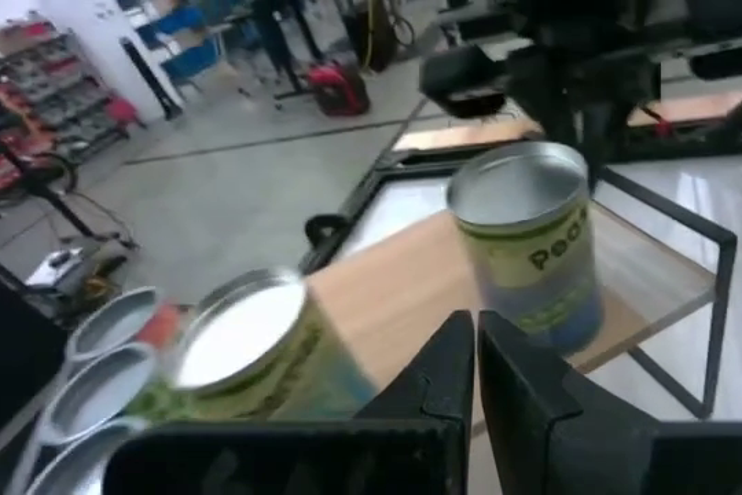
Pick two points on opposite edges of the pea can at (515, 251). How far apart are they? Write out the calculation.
Actual span: about 6.1 cm
Endpoints: (469, 256), (592, 243)
Apparent span = sqrt((592 - 469)^2 + (256 - 243)^2) = 124 px
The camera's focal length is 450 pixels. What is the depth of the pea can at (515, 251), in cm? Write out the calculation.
Distance = focal length * actual span / apparent span = 450 * 6.1 / 124 = 22.1 cm
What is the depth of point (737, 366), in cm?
35.7
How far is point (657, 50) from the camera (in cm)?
22.8
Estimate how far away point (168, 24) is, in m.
5.326
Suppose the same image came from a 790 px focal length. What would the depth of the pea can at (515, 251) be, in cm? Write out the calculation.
Distance = focal length * actual span / apparent span = 790 * 6.1 / 124 = 38.9 cm
